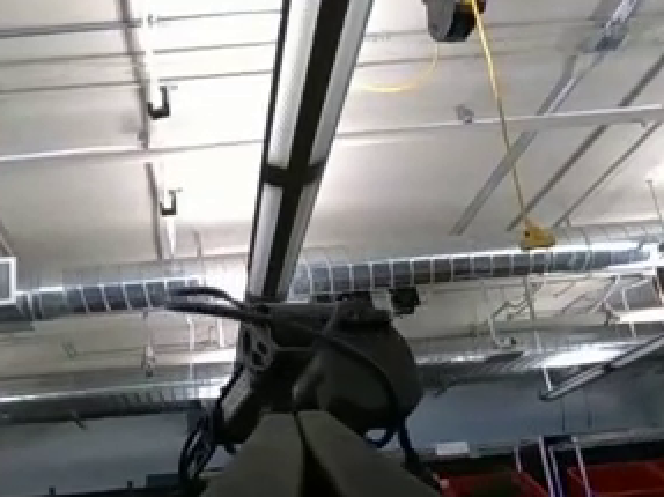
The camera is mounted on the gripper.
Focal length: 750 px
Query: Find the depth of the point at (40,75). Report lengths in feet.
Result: 9.4 ft
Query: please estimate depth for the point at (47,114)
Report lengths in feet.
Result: 10.0 ft
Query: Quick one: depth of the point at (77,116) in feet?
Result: 10.2 ft
